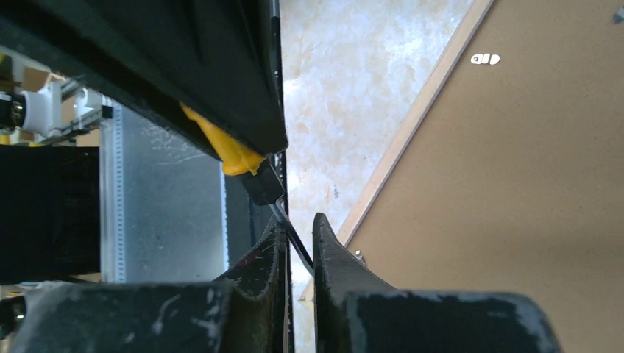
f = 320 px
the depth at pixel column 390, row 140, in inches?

Approximately 13.9in.

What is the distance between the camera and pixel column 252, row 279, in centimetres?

Around 7.7cm.

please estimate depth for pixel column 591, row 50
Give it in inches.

Its depth is about 9.7in.

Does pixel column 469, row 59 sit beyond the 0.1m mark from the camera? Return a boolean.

true

